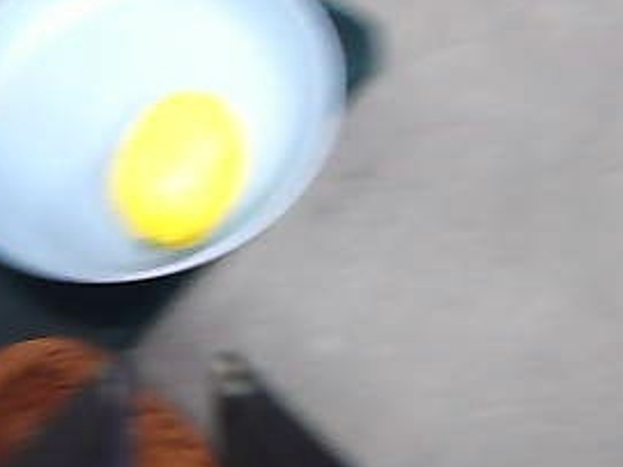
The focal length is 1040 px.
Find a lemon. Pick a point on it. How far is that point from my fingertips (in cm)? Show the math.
Where the fingertips would meet: pixel (182, 429), depth ~ 12.3 cm
Lemon: pixel (180, 166), depth ~ 45.6 cm
Ahead = object depth - fingertip depth = 45.6 - 12.3 = 33.3 cm
Right of the fingertips ~ 0.2 cm
Down from the fingertips ~ -3.5 cm
Distance = sqrt(ahead**2 + right**2 + down**2) = sqrt(33.3**2 + 0.2**2 + (-3.5)**2) = 33.5 cm
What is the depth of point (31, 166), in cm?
51.6
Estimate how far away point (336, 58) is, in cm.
52.6
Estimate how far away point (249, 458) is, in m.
0.101
